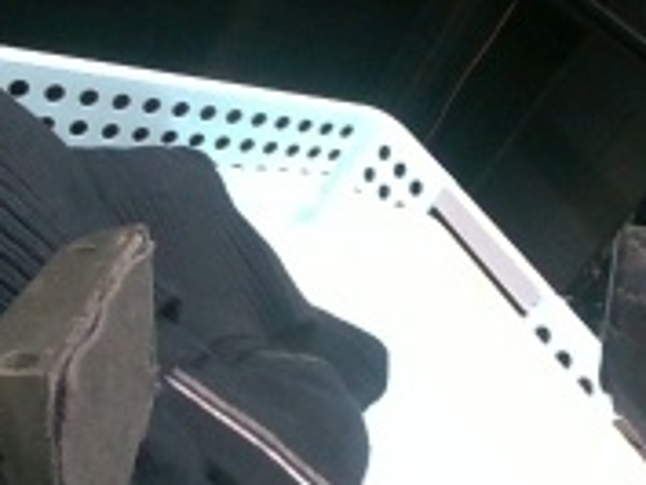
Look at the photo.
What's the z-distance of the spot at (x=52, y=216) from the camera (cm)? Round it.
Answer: 16
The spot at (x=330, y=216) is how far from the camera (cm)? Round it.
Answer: 46
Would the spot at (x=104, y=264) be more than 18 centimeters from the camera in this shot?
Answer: Nope.
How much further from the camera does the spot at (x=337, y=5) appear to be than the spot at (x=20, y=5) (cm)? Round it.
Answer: 21
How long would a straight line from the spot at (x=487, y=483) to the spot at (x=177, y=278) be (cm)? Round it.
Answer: 18
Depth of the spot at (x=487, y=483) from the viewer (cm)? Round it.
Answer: 37
